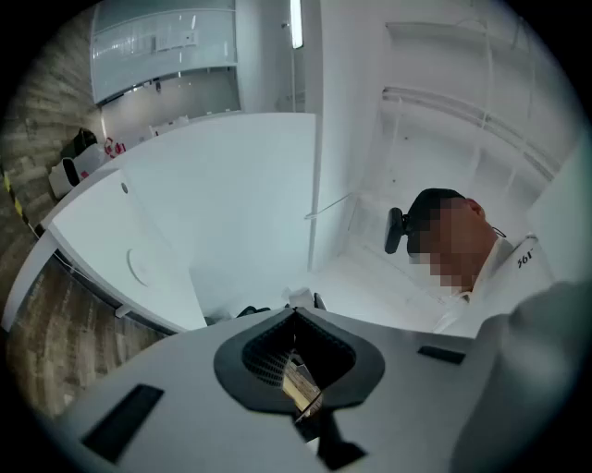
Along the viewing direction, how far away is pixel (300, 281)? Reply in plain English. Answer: Relative to the camera, pixel (300, 281) sits at a depth of 2.530 m.
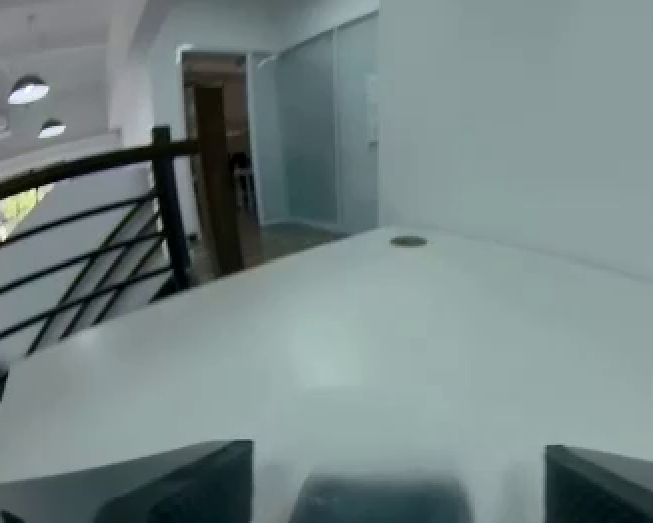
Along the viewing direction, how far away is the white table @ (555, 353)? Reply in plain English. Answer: Relative to the camera, the white table @ (555, 353) sits at a depth of 0.191 m.
